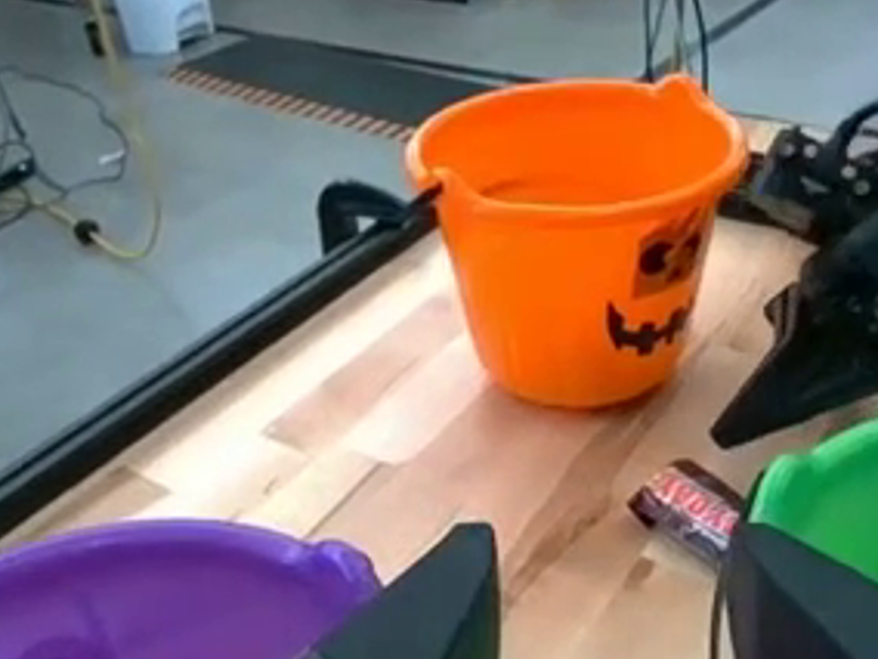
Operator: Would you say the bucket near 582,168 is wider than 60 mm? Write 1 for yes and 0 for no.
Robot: 1
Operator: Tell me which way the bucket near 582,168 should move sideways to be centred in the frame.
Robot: left
